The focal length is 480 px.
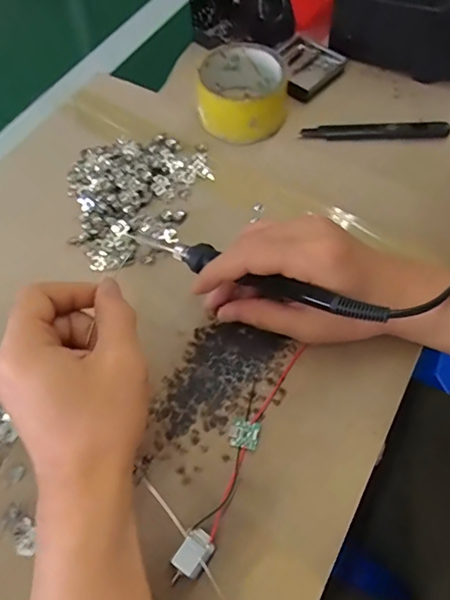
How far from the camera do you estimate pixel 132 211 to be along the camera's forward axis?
1.342ft

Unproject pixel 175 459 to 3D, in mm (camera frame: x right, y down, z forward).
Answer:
(-33, 105, 315)

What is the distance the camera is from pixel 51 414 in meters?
0.237

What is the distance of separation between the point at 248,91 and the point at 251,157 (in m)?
0.095

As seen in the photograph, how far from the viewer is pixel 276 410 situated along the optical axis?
330mm

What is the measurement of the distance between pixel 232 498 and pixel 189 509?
28 millimetres

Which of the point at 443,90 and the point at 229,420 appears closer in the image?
the point at 229,420

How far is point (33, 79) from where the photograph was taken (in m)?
1.062

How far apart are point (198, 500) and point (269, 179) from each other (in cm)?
27.5

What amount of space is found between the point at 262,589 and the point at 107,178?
0.337m

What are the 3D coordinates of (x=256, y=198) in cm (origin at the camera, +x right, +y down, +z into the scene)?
(2.8, -9.0, 42.3)

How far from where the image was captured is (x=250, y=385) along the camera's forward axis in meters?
0.340

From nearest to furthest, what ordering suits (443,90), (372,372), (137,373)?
(137,373) < (372,372) < (443,90)

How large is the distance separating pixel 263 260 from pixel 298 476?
0.142 m

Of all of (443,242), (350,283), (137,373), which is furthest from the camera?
(443,242)

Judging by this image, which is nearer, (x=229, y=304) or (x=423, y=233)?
(x=229, y=304)

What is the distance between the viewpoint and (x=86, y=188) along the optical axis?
0.422 metres

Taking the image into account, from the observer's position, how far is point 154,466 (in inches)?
12.30

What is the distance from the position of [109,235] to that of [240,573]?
0.880ft

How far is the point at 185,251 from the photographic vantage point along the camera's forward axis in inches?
13.74

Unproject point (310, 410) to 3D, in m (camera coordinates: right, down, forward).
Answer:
(0.059, 0.077, 0.331)

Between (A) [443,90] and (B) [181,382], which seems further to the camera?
(A) [443,90]

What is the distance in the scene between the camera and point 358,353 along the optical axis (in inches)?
13.56
